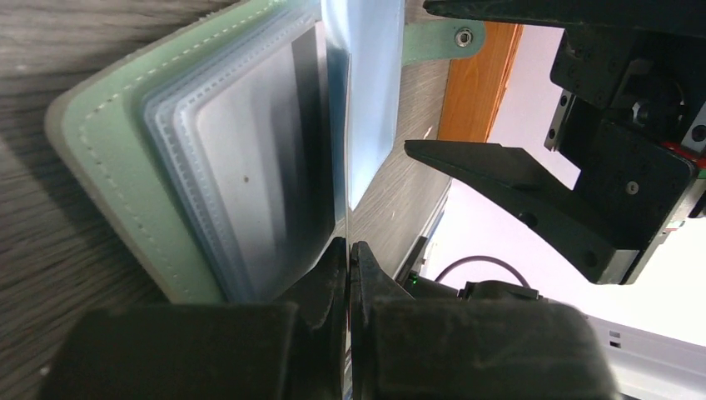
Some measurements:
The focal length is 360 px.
Q: I'd like the distance from the camera to the surface at (126,260).
[1] 28 centimeters
[2] 4 centimeters
[3] 7 centimeters
[4] 14 centimeters
A: 3
Q: I'd like the distance from the camera to the surface at (188,154).
[1] 2 centimeters
[2] 4 centimeters
[3] 7 centimeters
[4] 1 centimeter
A: 3
Q: I'd like the distance from the camera to the surface at (484,249).
[1] 71 centimeters
[2] 36 centimeters
A: 1
Q: I'd like the distance from the camera to the surface at (77,316).
[1] 1 centimeter
[2] 7 centimeters
[3] 4 centimeters
[4] 2 centimeters
A: 2
Q: I'd like the distance from the camera to the surface at (16,226).
[1] 5 centimeters
[2] 11 centimeters
A: 1
Q: I'd like the distance from the camera to the surface at (579,307).
[1] 67 centimeters
[2] 225 centimeters
[3] 411 centimeters
[4] 123 centimeters
A: 1
Q: Checking: how far is the surface at (596,147) from my camera right now?
[1] 6 centimeters
[2] 17 centimeters
[3] 10 centimeters
[4] 29 centimeters
A: 2
